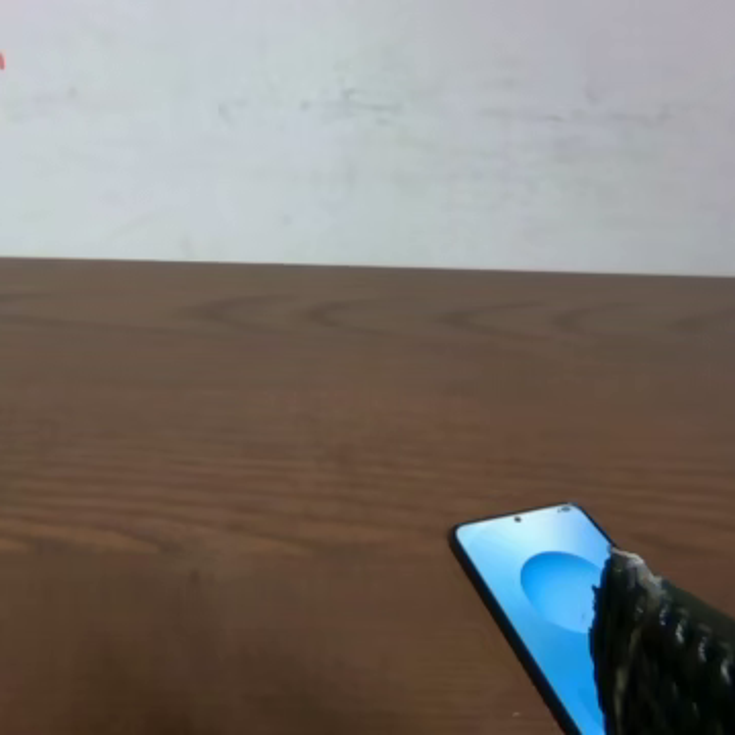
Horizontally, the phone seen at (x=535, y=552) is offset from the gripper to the right.
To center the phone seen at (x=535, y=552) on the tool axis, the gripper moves 0.116 metres right and 0.143 metres down.
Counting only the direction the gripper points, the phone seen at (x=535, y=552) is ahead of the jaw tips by 0.171 metres.
